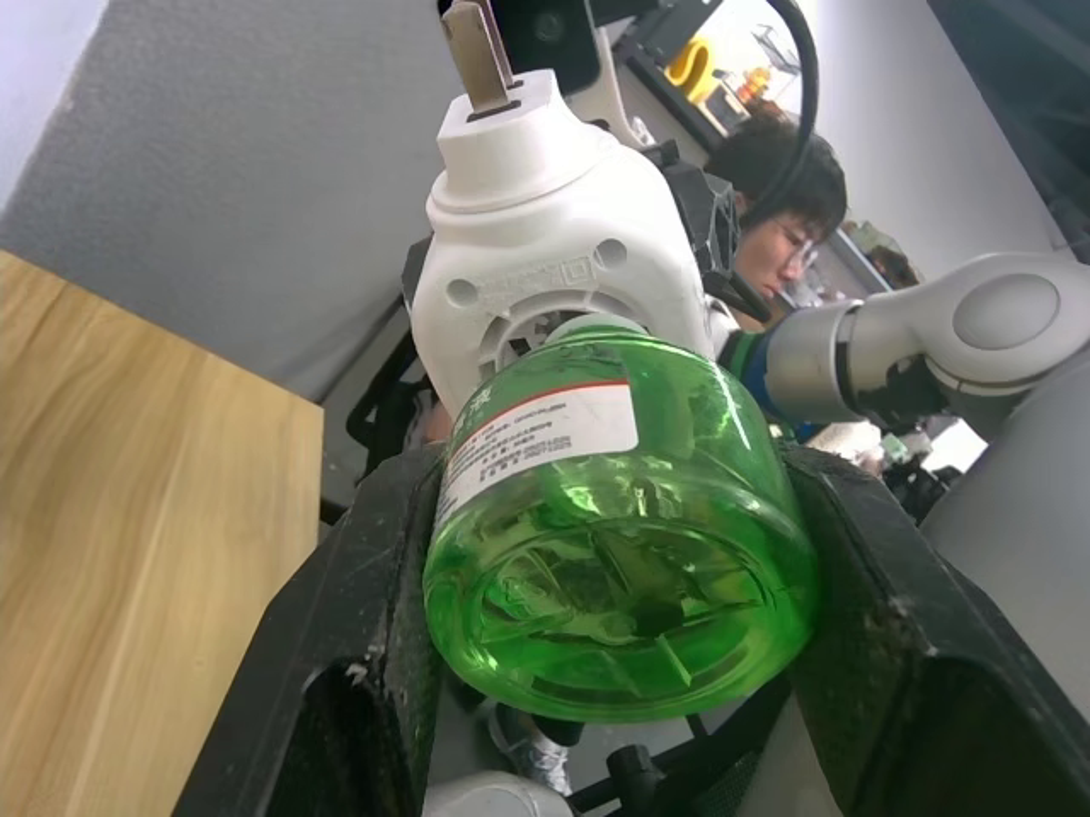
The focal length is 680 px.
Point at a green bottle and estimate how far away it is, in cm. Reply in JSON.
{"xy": [631, 468], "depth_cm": 6.5}
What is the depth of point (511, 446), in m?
0.070
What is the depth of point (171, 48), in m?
0.594
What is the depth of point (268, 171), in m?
0.702
